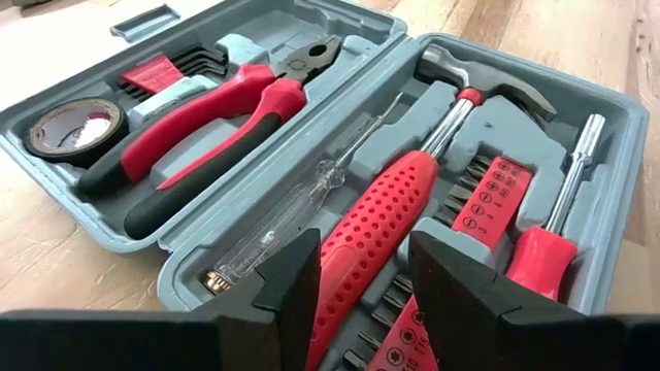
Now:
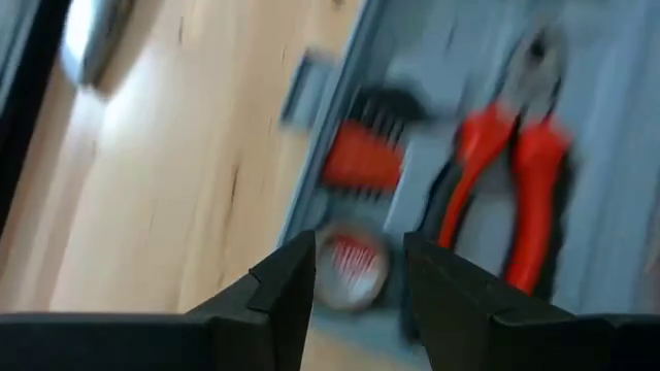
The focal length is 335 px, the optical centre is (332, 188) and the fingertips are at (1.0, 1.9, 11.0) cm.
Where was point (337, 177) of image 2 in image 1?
[125, 79]
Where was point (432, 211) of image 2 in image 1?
[170, 107]
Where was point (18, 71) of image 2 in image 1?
out of view
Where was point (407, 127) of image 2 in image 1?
[205, 74]
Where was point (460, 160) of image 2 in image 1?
[216, 87]
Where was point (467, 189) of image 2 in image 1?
[206, 103]
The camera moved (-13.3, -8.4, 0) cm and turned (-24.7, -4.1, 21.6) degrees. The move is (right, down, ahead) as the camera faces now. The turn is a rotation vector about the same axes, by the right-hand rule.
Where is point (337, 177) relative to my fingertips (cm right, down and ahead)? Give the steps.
In image 1: (125, 79)
Lens distortion: small
Without the rotation = (125, 79) rotated by (24.7, 4.1, -21.6) degrees = (60, 2)
Shift in x = 60 - 337 = -277 px
Pixels from centre = 60 - 332 = -272 px
Depth = (focal length * move right - pixels from centre * move ahead) / shift = (335 * (-13.3) - (-272) * 0) / (-277) = (-4455.5 - 0) / (-277) = -4455.5 / (-277) = 16.1 cm
Right of the camera = (x - centre x) * depth / focal length = (337 - 332) * 16.1 / 335 = 0.2 cm
Down from the camera = (y - centre y) * depth / focal length = (177 - 188) * 16.1 / 335 = -0.5 cm
From the fingertips = (right, down, depth) - fingertips = (0.2, -0.5, 16.1) - (1.0, 1.9, 11.0) = (-0.8, -2.4, 5.1) cm
Between the fingers? no
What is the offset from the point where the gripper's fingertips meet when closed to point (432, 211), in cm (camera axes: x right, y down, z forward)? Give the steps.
In image 1: (170, 107)
Lens distortion: small
Without the rotation = (170, 107) rotated by (24.7, 4.1, -21.6) degrees = (123, 14)
Shift in x = 123 - 432 = -309 px
Pixels from centre = 123 - 332 = -209 px
Depth = (focal length * move right - pixels from centre * move ahead) / shift = (335 * (-13.3) - (-209) * 0) / (-309) = (-4455.5 - 0) / (-309) = -4455.5 / (-309) = 14.4 cm
Right of the camera = (x - centre x) * depth / focal length = (432 - 332) * 14.4 / 335 = 4.3 cm
Down from the camera = (y - centre y) * depth / focal length = (211 - 188) * 14.4 / 335 = 1.0 cm
From the fingertips = (right, down, depth) - fingertips = (4.3, 1.0, 14.4) - (1.0, 1.9, 11.0) = (3.3, -0.9, 3.4) cm
Between the fingers? no
